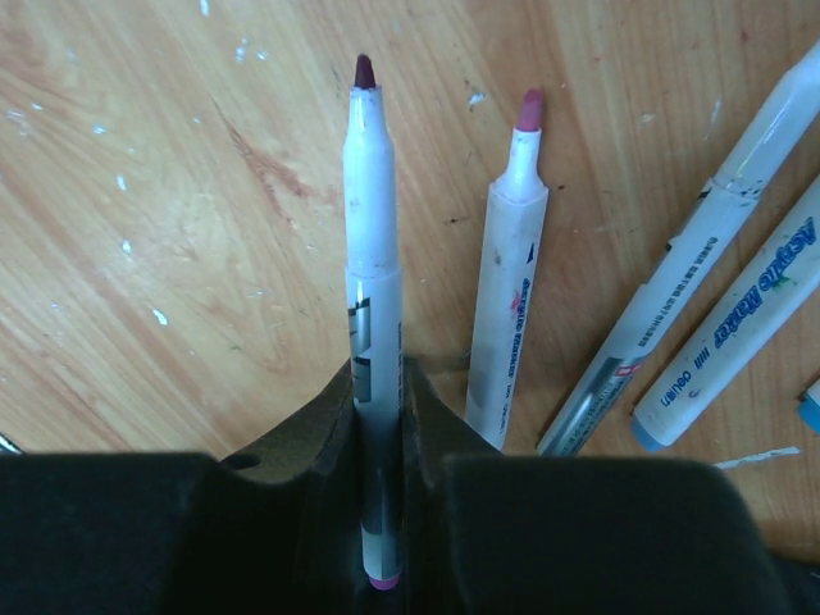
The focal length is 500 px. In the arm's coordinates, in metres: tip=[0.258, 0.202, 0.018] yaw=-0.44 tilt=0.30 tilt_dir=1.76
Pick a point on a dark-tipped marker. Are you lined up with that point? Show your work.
Dark-tipped marker: pixel (365, 80)
Where the gripper would land: (387, 361)
Gap right in the image ≈ 0.006 m, ignoring height (the point only appears left of the landing spot because of the viewpoint)
Gap up in the image ≈ 0.087 m
Image right, in the arm's axes = (cos(yaw), sin(yaw)) = (cos(-0.44), sin(-0.44)) = (0.905, -0.426)
Image up, in the arm's axes = (-sin(yaw), cos(yaw)) = (0.426, 0.905)
Move = gap right · image right + gap up · image up = 0.006 · (0.905, -0.426) + 0.087 · (0.426, 0.905) = (0.042, 0.076) m
Goal = tip + move = (0.258, 0.202) + (0.042, 0.076) = (0.300, 0.278) m
Distance to move = √(0.042² + 0.076²) = 0.087 m
Lined up (within 0.02 m)? 0.087 ≥ 0.02, so no
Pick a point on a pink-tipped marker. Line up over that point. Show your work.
Pink-tipped marker: pixel (533, 99)
Where the gripper would land: (387, 361)
Gap right in the image ≈ 0.031 m
Gap up in the image ≈ 0.079 m
Image right, in the arm's axes = (cos(yaw), sin(yaw)) = (cos(-0.44), sin(-0.44)) = (0.905, -0.426)
Image up, in the arm's axes = (-sin(yaw), cos(yaw)) = (0.426, 0.905)
Move = gap right · image right + gap up · image up = 0.031 · (0.905, -0.426) + 0.079 · (0.426, 0.905) = (0.062, 0.058) m
Goal = tip + move = (0.258, 0.202) + (0.062, 0.058) = (0.320, 0.260) m
Distance to move = √(0.062² + 0.058²) = 0.085 m
Lined up before the move (within 0.02 m)? 0.085 ≥ 0.02, so no
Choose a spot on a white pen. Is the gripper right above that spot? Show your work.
White pen: pixel (730, 195)
Where the gripper would land: (387, 361)
Gap right in the image ≈ 0.071 m
Gap up in the image ≈ 0.065 m
Image right, in the arm's axes = (cos(yaw), sin(yaw)) = (cos(-0.44), sin(-0.44)) = (0.905, -0.426)
Image up, in the arm's axes = (-sin(yaw), cos(yaw)) = (0.426, 0.905)
Move = gap right · image right + gap up · image up = 0.071 · (0.905, -0.426) + 0.065 · (0.426, 0.905) = (0.092, 0.029) m
Goal = tip + move = (0.258, 0.202) + (0.092, 0.029) = (0.350, 0.231) m
Distance to move = √(0.092² + 0.029²) = 0.096 m
Lined up (within 0.02 m)? 0.096 ≥ 0.02, so no
